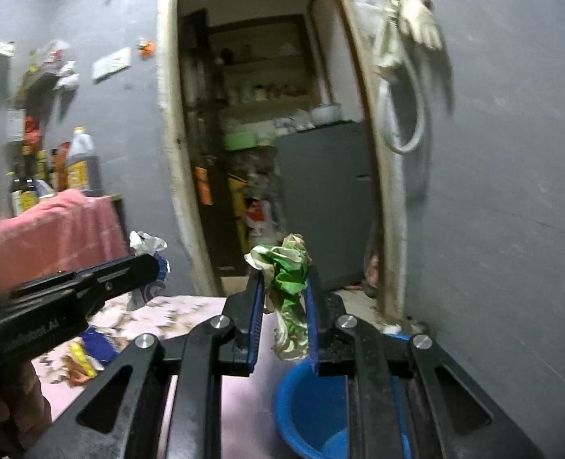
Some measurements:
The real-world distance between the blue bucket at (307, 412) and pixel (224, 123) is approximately 2.058 metres.
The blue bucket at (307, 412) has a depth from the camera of 0.358 metres.
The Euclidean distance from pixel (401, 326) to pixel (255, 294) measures 1.025 metres.
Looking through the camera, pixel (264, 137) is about 1.937 metres away.
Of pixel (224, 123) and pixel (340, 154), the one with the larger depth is pixel (224, 123).
